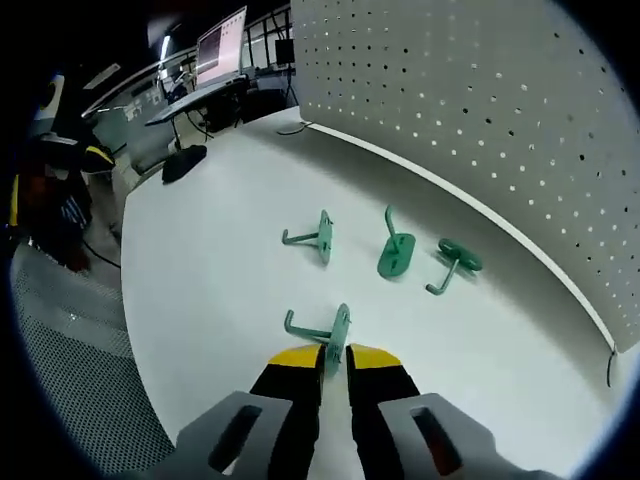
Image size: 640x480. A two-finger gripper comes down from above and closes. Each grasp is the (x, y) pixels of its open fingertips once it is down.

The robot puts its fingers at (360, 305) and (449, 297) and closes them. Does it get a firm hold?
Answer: No

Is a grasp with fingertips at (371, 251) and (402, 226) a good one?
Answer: Yes

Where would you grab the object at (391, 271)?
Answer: [[357, 238], [437, 238]]

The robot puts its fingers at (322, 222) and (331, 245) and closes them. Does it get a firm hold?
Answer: No

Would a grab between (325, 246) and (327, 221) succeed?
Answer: No

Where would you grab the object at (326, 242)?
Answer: [[307, 238], [344, 240]]

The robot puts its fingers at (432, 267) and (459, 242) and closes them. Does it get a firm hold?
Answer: Yes

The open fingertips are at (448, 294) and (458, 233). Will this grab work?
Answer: No

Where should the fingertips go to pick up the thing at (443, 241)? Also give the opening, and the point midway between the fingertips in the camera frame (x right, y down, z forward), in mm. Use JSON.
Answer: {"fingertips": [[429, 233], [480, 290]], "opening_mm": 70, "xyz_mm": [104, 12, 159]}

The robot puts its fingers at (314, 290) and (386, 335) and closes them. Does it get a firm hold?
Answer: Yes

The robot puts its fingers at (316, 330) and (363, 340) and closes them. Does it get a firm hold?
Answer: Yes

